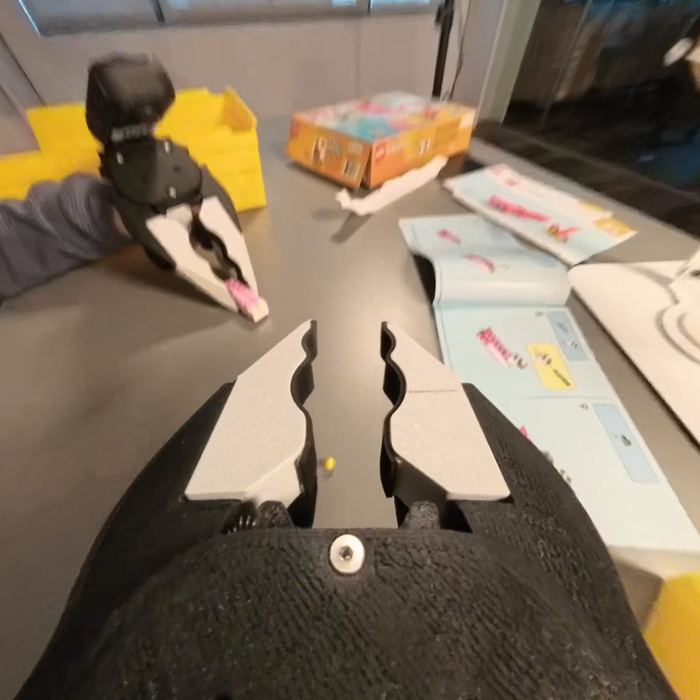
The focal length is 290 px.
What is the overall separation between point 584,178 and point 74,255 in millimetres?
2843

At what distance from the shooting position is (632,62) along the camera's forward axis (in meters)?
2.838

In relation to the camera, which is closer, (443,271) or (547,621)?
(547,621)

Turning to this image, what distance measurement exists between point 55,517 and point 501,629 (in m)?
0.255

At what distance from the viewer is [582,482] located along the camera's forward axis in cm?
18.5

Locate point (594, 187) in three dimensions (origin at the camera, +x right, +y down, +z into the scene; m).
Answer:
(1.640, -1.093, 1.973)

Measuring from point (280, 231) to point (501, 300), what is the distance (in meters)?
0.280

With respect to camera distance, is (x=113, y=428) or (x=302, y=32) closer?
(x=113, y=428)

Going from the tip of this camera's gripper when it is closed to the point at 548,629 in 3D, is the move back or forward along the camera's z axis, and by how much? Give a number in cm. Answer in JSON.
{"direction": "back", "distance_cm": 11.1}

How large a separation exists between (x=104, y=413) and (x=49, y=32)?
300.4 centimetres

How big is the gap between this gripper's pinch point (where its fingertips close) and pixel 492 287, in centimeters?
18.7

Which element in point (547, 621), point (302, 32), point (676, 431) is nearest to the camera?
point (547, 621)

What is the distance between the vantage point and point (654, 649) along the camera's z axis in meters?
0.131

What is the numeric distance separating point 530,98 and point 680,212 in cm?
202.3

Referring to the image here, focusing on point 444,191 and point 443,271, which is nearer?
point 443,271

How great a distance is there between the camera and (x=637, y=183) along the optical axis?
1983mm

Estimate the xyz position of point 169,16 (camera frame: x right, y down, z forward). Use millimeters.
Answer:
(-1192, -2204, 1941)

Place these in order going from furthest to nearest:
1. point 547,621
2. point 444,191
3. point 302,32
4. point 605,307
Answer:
point 302,32 → point 444,191 → point 605,307 → point 547,621

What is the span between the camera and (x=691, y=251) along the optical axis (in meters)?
0.338

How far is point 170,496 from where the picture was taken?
0.063 m

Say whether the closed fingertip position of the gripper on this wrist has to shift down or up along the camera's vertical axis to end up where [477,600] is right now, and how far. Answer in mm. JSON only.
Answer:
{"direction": "down", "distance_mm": 52}

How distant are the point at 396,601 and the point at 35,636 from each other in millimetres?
222

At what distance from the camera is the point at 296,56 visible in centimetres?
230.8

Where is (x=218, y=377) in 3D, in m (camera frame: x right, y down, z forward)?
(-0.109, 0.023, 0.244)

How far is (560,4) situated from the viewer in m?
2.413

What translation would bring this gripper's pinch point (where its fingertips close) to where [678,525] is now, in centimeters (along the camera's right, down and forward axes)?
(19.1, 11.5, 1.7)

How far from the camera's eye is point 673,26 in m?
2.676
